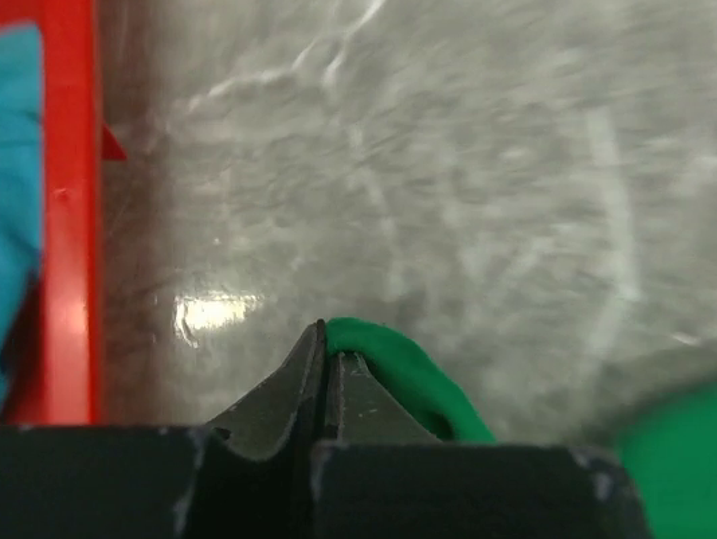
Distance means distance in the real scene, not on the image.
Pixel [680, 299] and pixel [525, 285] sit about 88 mm from each other.
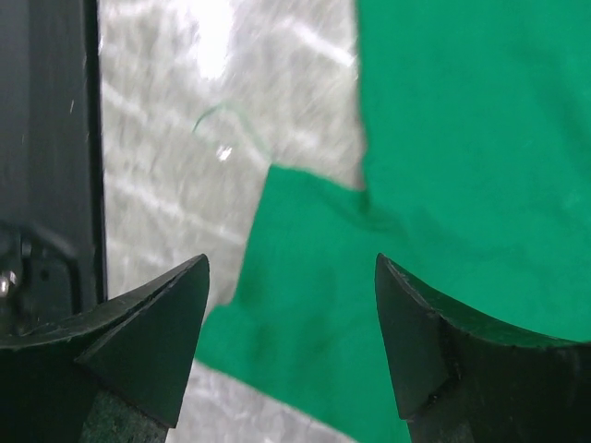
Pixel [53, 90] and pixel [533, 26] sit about 278 mm from each other.
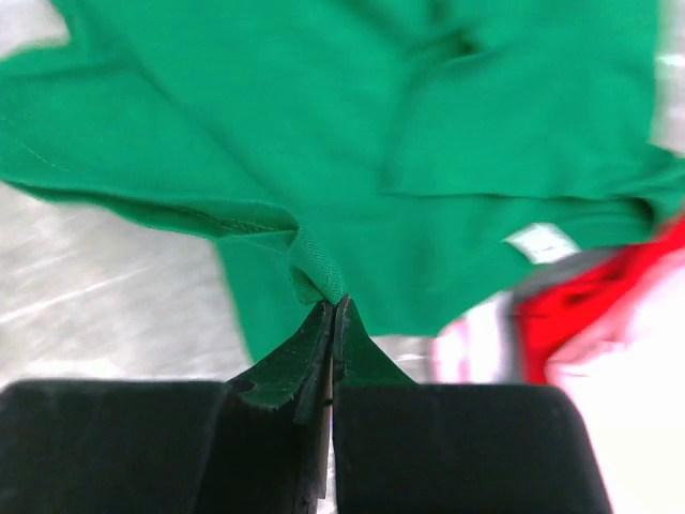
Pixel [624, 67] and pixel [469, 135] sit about 131 mm from each other.
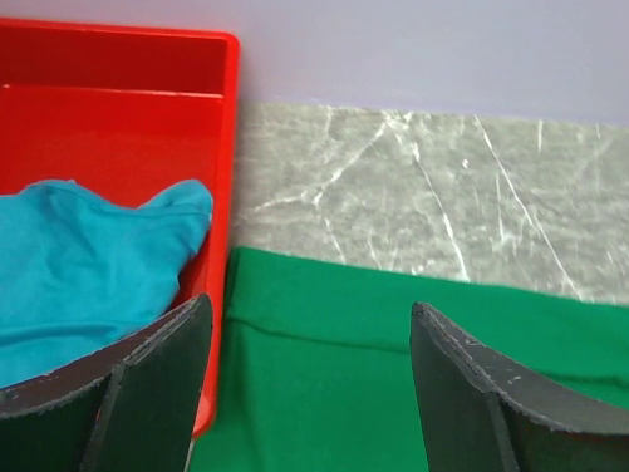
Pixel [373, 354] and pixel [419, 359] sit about 303 mm from each other.
